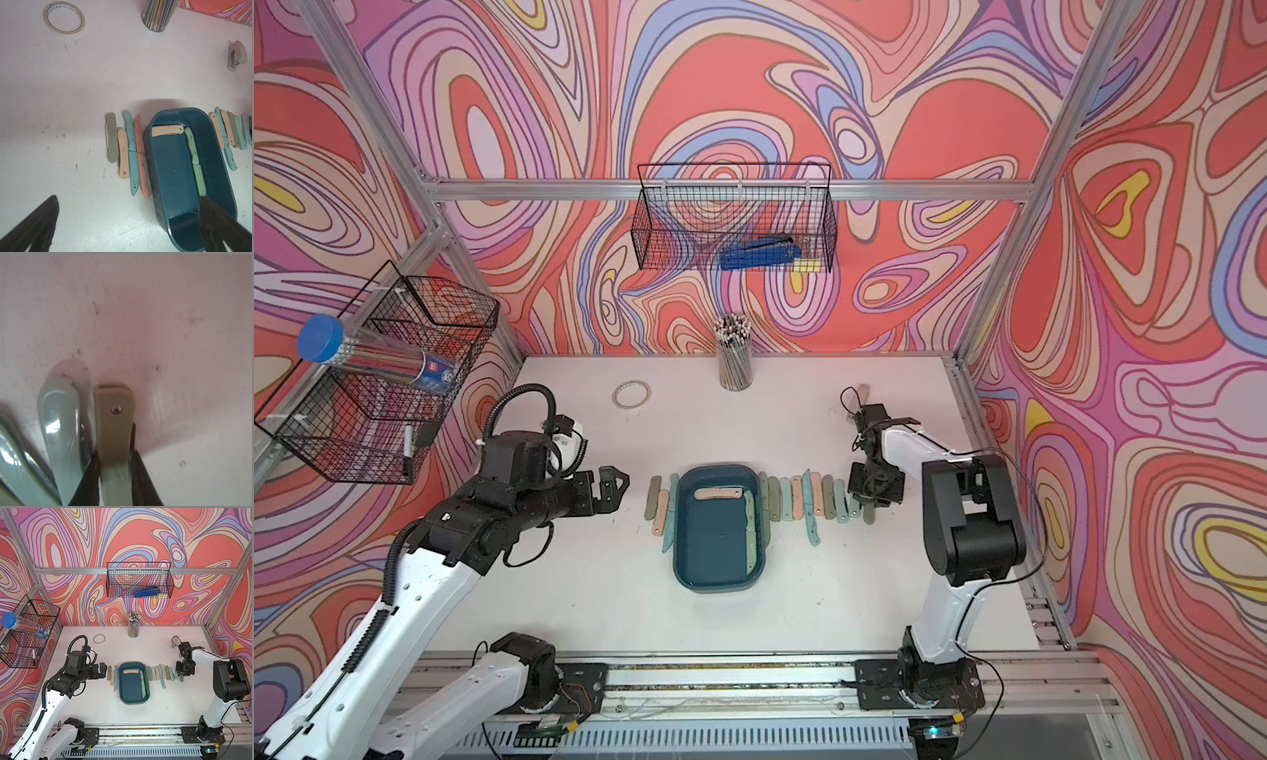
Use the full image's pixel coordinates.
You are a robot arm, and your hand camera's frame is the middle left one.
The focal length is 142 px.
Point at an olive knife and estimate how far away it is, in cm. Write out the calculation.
Location: (115, 415)
Edge pixels: (96, 445), (130, 444)
Apparent span = √((130 - 96)² + (445 - 444)²) = 34 px
Real span ≈ 1.9 cm
Distance = focal length · real span / apparent span = 142 · 1.9 / 34 = 7.9 cm
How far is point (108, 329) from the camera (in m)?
0.07
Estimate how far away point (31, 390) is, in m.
0.08
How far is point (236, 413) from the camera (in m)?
0.09
